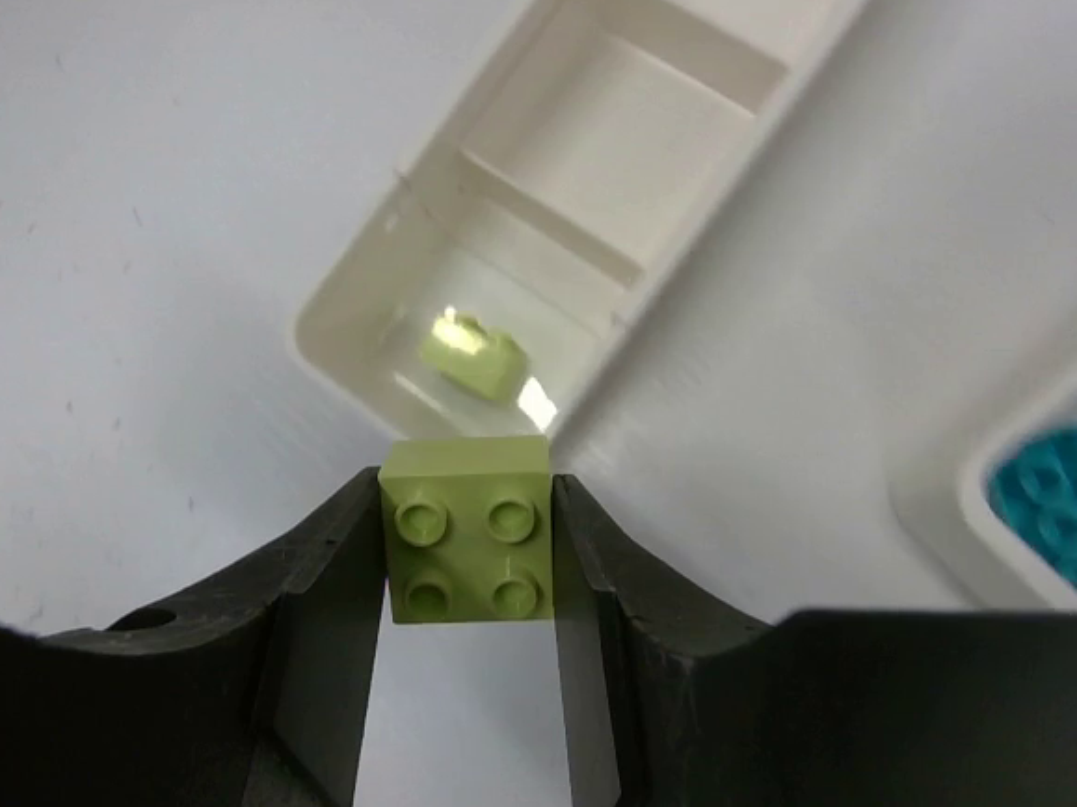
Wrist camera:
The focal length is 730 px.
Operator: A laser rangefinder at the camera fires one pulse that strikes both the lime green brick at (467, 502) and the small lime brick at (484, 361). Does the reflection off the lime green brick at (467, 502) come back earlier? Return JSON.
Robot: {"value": "yes"}
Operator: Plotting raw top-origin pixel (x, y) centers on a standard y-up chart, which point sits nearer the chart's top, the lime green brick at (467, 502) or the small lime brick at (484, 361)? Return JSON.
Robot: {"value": "the lime green brick"}
